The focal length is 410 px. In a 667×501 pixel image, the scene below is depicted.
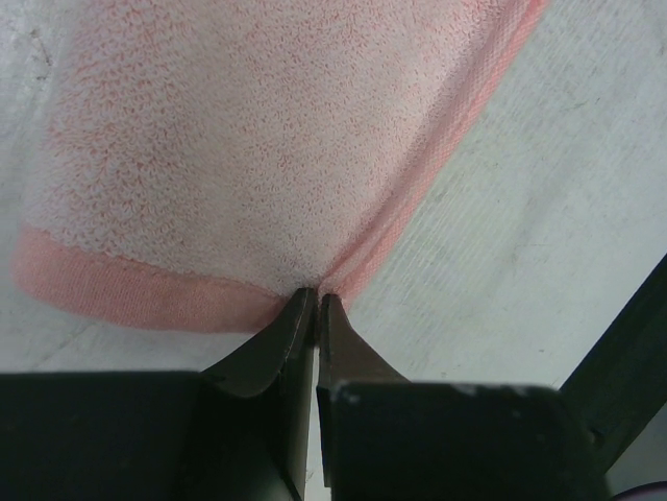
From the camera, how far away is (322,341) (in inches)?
3.82

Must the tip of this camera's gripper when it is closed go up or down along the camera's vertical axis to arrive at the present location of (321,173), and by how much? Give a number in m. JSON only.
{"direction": "up", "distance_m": 0.044}

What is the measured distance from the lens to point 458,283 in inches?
7.18

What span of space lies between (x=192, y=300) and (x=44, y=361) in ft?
0.16

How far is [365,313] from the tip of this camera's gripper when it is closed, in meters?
0.03

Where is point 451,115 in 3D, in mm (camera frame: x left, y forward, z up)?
(-43, 145, 50)

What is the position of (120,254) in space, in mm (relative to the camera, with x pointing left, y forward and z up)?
(63, 122, 0)

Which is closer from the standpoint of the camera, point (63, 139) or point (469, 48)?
point (63, 139)

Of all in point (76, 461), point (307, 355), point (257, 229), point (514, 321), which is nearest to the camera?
point (76, 461)

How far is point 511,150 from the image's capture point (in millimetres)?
164

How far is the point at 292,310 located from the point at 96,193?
0.211ft

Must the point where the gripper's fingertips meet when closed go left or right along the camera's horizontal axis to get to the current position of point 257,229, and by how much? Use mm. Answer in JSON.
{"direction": "left", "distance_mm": 19}

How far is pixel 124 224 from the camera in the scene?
0.12 m

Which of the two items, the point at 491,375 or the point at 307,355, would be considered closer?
the point at 307,355

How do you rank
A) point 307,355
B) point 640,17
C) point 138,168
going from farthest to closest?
point 640,17 → point 138,168 → point 307,355

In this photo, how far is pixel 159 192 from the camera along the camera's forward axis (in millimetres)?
120

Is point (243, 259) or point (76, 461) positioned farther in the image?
point (243, 259)

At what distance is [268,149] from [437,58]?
0.06 metres

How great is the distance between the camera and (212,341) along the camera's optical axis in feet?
0.49

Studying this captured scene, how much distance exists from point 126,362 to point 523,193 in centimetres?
16.9

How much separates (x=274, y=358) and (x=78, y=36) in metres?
0.09

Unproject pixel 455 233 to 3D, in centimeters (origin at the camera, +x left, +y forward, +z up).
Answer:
(-5.2, 17.0, 0.9)

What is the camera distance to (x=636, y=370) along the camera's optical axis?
278mm

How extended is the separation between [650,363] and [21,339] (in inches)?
14.12

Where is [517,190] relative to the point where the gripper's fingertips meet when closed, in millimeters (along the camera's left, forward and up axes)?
(-84, 24, 45)

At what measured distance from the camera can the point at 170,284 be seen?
0.13 meters

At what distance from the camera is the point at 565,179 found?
0.18 metres
